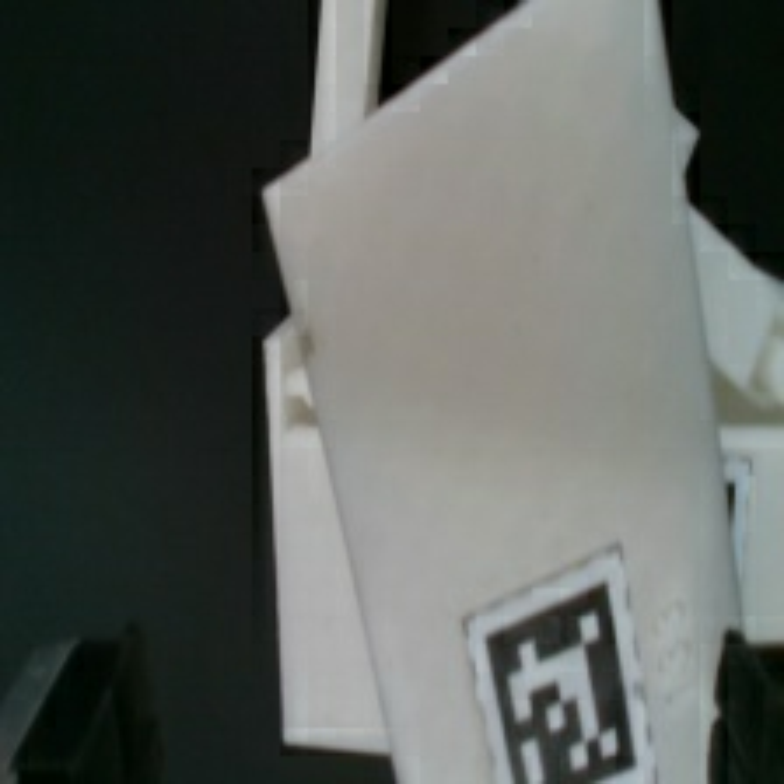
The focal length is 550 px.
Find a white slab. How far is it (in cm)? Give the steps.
Position in the image: (435, 414)
Opposite edges: (326, 430), (704, 379)
Size in pixels = √((704 − 326)² + (430 − 379)²) = 381 px
Physical size ≈ 5.6 cm
Distance from the camera = focal length × physical size / size in pixels = 550 × 5.6 / 381 = 8.1 cm
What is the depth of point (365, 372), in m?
0.084
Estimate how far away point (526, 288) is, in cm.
8.0
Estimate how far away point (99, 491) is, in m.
0.290
